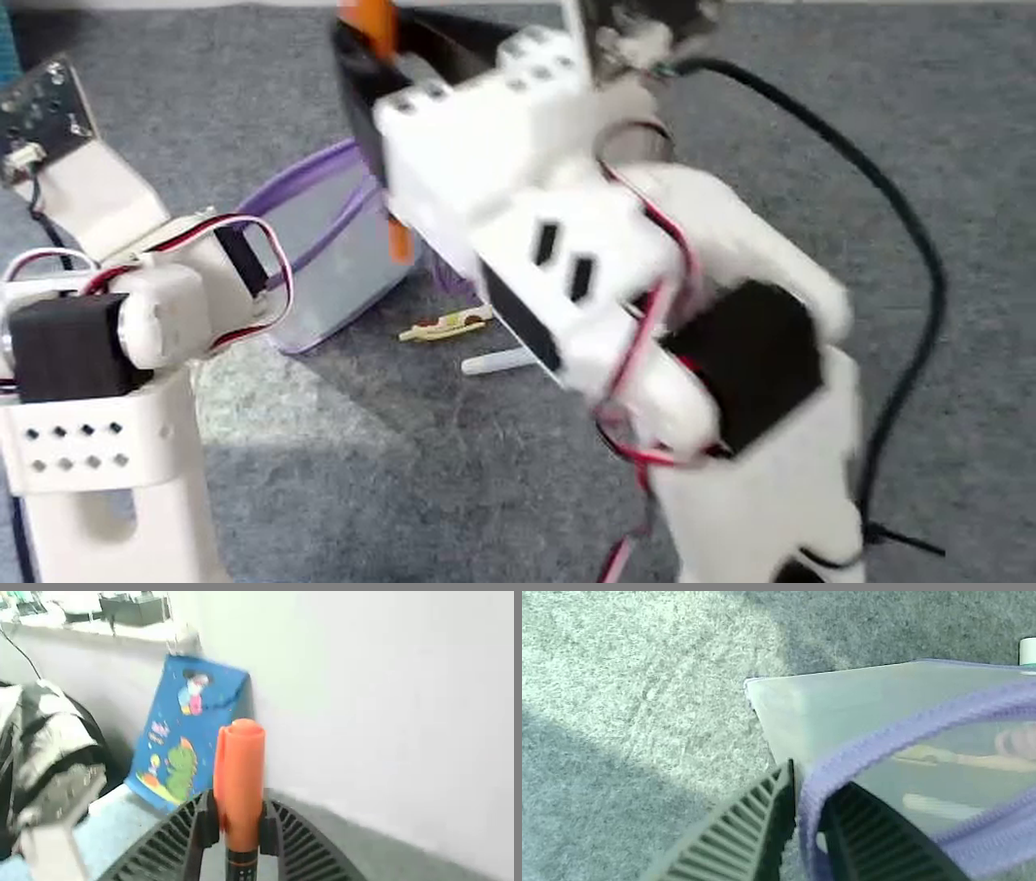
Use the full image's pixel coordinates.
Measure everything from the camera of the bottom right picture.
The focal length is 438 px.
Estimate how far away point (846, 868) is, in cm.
9.2
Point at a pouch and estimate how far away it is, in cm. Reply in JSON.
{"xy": [842, 713], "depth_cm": 27.9}
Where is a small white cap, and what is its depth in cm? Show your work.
Pixel: (1032, 654)
Opposite edges: (1033, 637), (1033, 665)
Span in the image = 665 - 637 = 28 px
Actual span ~ 2.2 cm
Distance = focal length * actual span / span in the image = 438 * 2.2 / 28 = 34.4 cm
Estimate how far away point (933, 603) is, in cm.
33.9
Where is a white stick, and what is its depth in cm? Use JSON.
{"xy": [945, 808], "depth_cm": 29.3}
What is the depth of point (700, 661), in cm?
29.0
